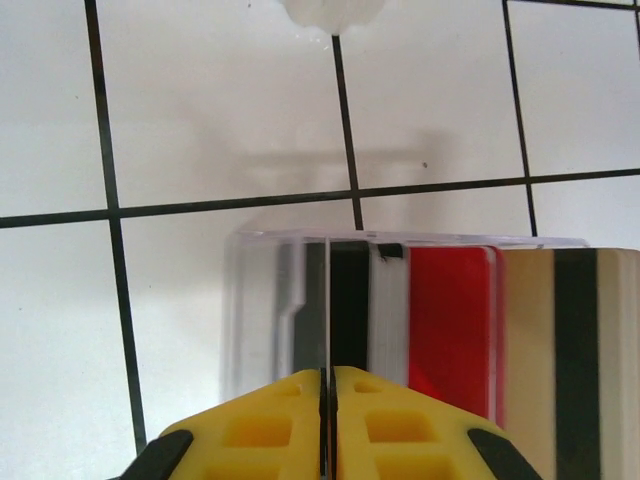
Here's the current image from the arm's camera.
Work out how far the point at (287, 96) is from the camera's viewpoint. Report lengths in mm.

172 mm.

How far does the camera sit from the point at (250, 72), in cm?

16.8 cm.

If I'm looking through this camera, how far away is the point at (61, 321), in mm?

143 mm.

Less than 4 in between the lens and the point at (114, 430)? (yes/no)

No.

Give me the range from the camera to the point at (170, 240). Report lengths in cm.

15.6 cm.

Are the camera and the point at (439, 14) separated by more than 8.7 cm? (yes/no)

Yes.

